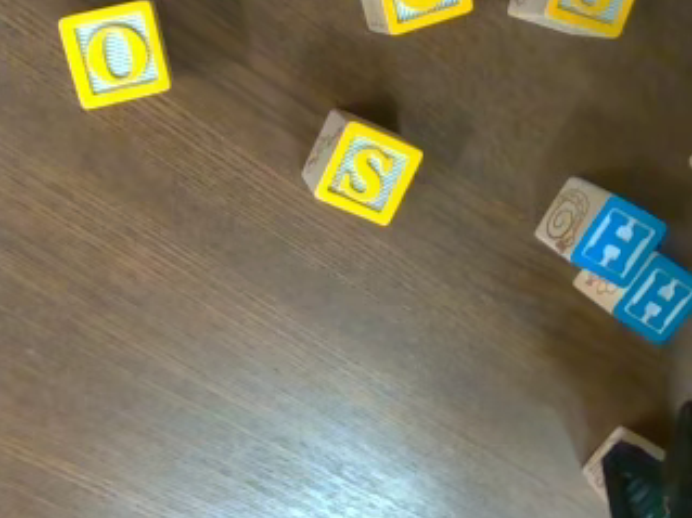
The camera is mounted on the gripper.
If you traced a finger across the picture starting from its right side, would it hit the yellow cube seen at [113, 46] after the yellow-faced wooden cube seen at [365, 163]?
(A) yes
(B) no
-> (A) yes
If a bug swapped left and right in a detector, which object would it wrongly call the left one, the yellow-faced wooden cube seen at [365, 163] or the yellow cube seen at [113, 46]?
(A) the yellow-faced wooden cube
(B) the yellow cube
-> (A) the yellow-faced wooden cube
